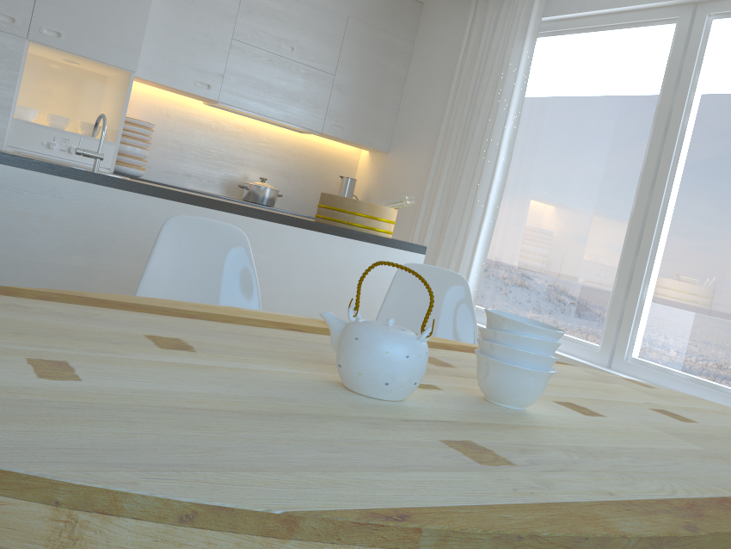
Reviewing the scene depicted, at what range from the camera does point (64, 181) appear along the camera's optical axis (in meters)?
2.64

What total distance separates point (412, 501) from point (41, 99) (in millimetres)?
4640

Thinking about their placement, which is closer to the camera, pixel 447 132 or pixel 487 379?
pixel 487 379

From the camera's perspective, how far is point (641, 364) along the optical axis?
3783mm

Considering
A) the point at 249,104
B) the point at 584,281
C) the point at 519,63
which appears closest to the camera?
the point at 584,281

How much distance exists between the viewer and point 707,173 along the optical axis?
12.0 feet

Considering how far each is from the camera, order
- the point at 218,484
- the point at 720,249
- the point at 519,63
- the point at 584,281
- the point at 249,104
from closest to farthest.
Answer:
the point at 218,484
the point at 720,249
the point at 584,281
the point at 519,63
the point at 249,104

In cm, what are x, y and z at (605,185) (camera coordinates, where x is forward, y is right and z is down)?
(414, 132, -49)

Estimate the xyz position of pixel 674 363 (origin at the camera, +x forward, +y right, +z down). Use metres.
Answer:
(3.66, 1.49, 0.43)

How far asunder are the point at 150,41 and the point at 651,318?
3.32m

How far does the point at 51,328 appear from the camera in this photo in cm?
117

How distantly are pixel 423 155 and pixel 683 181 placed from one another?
2.04 metres

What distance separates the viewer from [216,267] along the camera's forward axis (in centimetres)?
223

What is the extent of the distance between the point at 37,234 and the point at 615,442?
209cm

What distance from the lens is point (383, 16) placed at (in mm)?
5494

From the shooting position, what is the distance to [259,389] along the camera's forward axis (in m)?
1.09

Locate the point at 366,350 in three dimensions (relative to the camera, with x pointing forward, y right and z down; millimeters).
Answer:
(1169, 2, 116)

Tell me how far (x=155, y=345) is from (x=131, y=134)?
3.88 metres

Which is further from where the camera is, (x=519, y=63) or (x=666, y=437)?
(x=519, y=63)

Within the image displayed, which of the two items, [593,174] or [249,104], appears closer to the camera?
[593,174]

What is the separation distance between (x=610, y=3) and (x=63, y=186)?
311 centimetres

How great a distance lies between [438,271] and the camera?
8.56ft

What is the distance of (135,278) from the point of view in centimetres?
283
